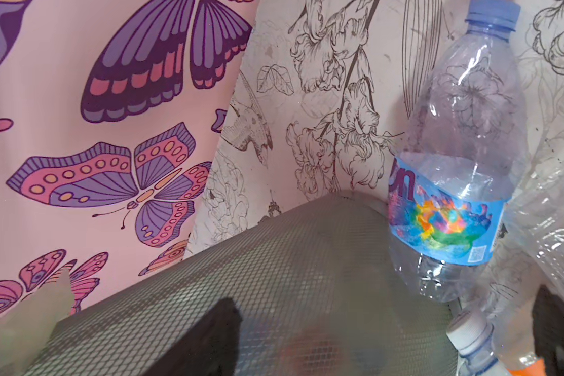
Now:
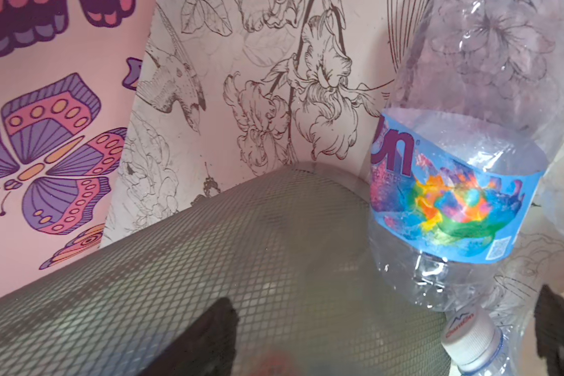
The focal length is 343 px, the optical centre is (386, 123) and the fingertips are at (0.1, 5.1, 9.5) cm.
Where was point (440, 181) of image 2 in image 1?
[431, 204]
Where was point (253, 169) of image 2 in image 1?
[306, 195]
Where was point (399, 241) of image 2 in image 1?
[407, 247]
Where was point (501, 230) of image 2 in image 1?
[477, 240]
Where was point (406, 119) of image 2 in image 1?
[412, 160]
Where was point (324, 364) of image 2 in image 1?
[355, 334]
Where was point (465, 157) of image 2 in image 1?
[447, 188]
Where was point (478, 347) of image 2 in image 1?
[471, 336]
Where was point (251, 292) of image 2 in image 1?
[304, 284]
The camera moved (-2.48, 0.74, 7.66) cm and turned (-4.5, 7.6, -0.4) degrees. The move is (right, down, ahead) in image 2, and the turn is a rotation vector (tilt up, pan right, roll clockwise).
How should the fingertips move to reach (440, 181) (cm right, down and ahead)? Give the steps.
Match in image 1: (431, 204)
Lens distortion: small
Corrected for the turn = (431, 204) rotated by (4.5, -7.6, 0.4) degrees = (384, 176)
Disparity in x = 384 - 440 = -56 px
Pixels from centre = 384 - 386 = -2 px
Depth = (focal length × move right - pixels from centre × move ahead) / disparity = (343 × (-2.48) - (-2) × 7.66) / (-56) = (-850.64 - (-15.32)) / (-56) = -835.32 / (-56) = 14.9 cm
Right of the camera = (x - centre x) × depth / focal length = (440 - 386) × 14.9 / 343 = 2.3 cm
Down from the camera = (y - centre y) × depth / focal length = (181 - 123) × 14.9 / 343 = 2.5 cm
Offset = (right, down, depth) - fingertips = (2.3, 2.5, 14.9) - (0.1, 5.1, 9.5) = (2.2, -2.6, 5.4) cm
Between the fingers? no
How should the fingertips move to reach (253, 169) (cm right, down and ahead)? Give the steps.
Match in image 1: (306, 195)
Lens distortion: small
Corrected for the turn = (306, 195) rotated by (4.5, -7.6, 0.4) degrees = (257, 169)
Disparity in x = 257 - 253 = 4 px, too small to triangulate
Depth ≈ 31.1 cm
Right of the camera ≈ -12.1 cm
Down from the camera ≈ 3.9 cm
Offset = (right, down, depth) - fingertips = (-12.1, 3.9, 31.1) - (0.1, 5.1, 9.5) = (-12.2, -1.2, 21.6) cm
Between the fingers? no
